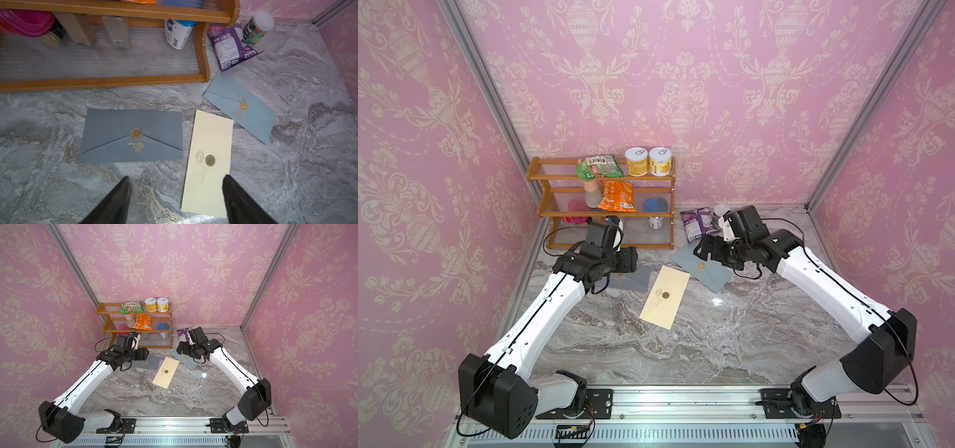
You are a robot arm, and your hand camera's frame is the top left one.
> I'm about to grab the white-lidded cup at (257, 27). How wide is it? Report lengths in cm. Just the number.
6.2
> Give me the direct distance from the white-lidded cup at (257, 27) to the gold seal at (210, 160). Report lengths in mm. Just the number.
391
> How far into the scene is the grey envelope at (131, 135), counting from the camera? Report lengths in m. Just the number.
0.288
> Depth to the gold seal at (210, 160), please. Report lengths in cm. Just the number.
31.1
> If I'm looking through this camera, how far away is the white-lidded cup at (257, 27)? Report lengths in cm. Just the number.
37.8
